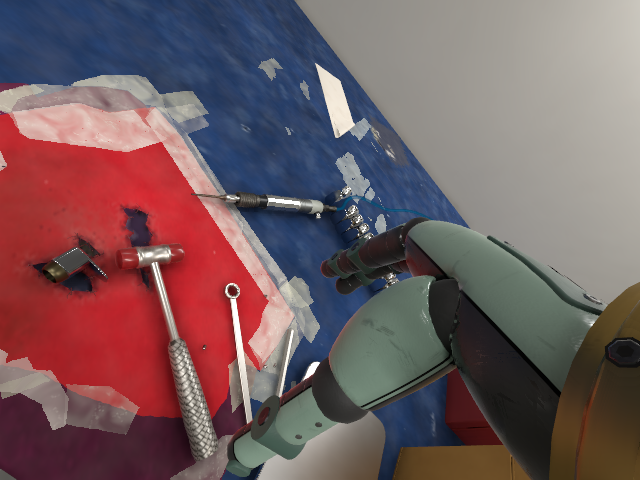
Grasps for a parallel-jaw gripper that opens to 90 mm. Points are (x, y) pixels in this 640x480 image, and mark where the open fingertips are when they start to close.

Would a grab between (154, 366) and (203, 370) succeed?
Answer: Yes

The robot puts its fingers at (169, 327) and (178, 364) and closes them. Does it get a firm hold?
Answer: No

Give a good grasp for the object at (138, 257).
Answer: [[153, 351], [191, 339]]

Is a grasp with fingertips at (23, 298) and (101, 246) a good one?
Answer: Yes

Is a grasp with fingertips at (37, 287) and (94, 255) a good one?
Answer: Yes

